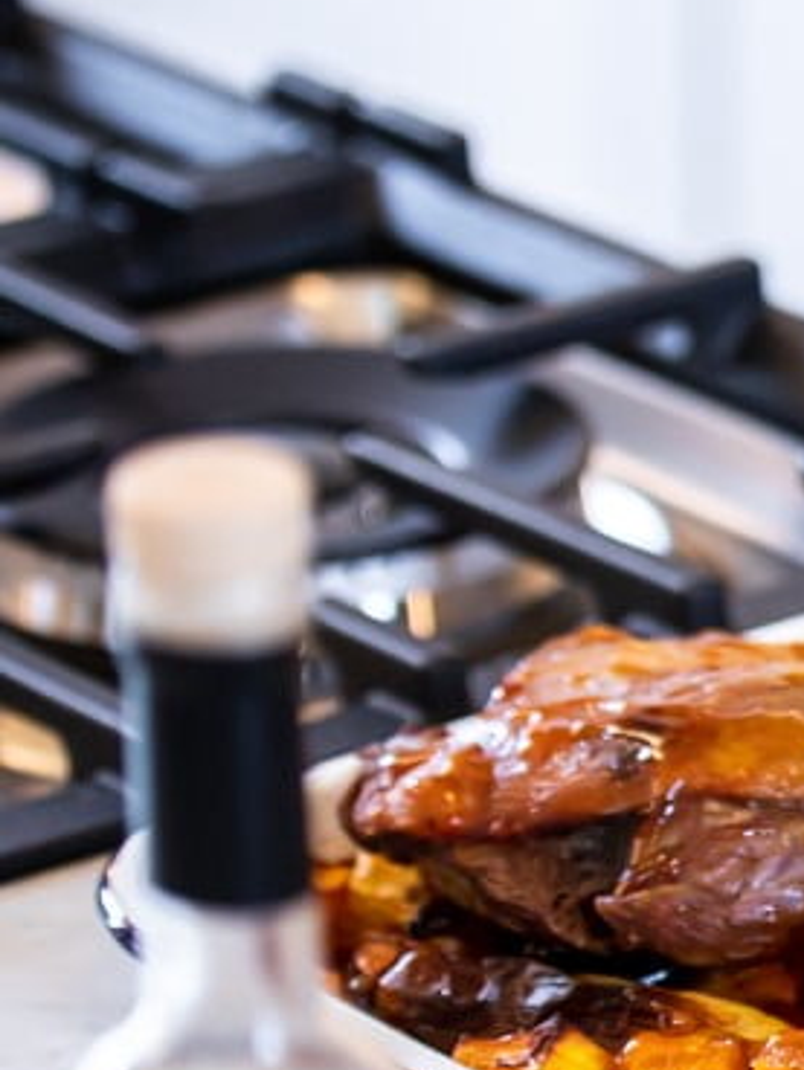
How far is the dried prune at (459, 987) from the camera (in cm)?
183.8
